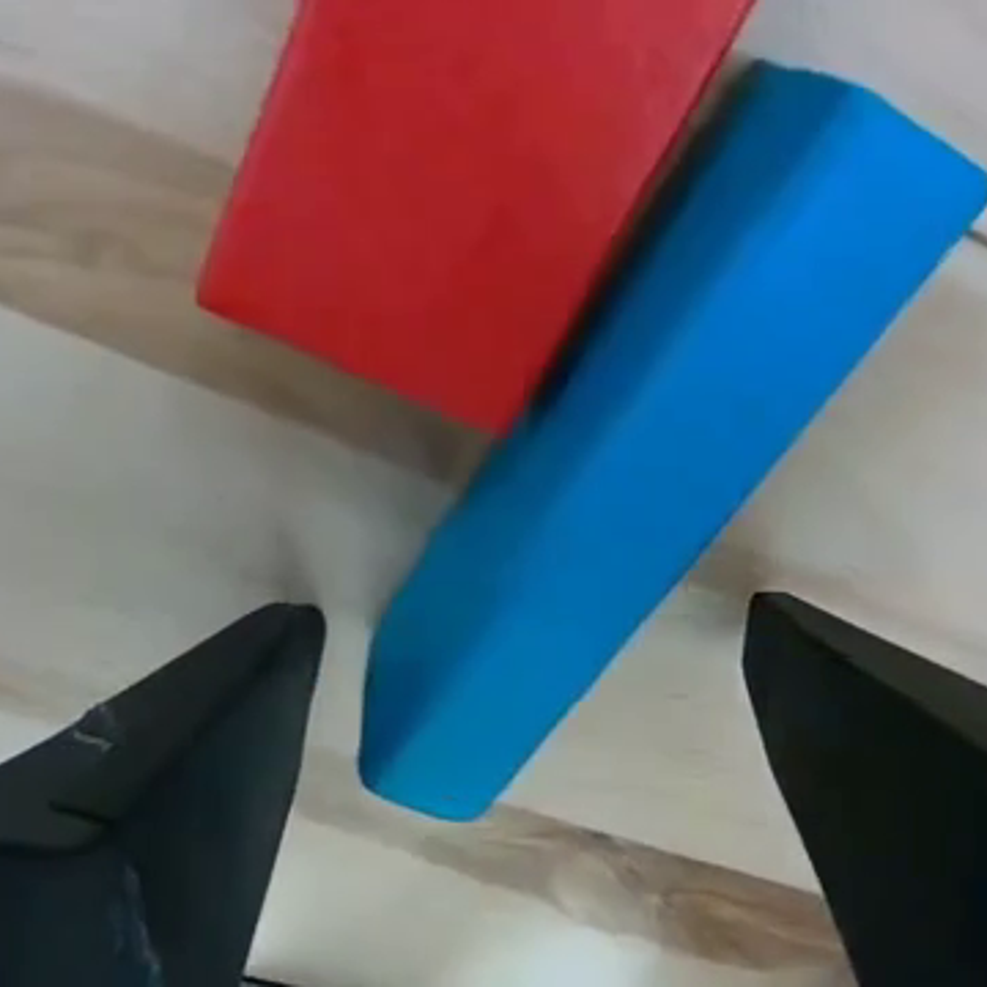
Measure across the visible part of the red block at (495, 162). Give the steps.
Real size ≈ 2.9 cm
Opposite edges: (277, 66), (628, 221)
Size in the image = √((628 - 277)² + (221 - 66)²) = 384 px
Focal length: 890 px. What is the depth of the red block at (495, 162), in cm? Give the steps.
Depth = focal length × real size / size in the image = 890 × 2.9 / 384 = 6.7 cm
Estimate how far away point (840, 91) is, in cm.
6.7
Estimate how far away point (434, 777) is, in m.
0.097
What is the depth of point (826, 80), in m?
0.068
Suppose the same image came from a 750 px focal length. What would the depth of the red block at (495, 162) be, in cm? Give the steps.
Depth = focal length × real size / size in the image = 750 × 2.9 / 384 = 5.7 cm
